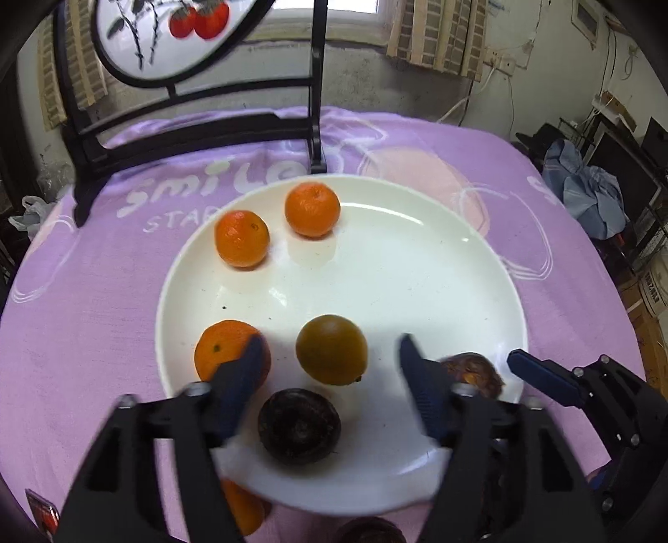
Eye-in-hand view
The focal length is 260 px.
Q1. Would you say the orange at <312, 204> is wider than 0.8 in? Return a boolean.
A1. True

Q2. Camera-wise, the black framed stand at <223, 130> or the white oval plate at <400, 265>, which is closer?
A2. The white oval plate.

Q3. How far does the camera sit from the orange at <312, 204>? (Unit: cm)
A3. ~19.4 cm.

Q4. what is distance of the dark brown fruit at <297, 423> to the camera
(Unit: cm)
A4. ~11.2 cm.

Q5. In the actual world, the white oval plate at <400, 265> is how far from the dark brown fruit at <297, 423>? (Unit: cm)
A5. ~14.6 cm.

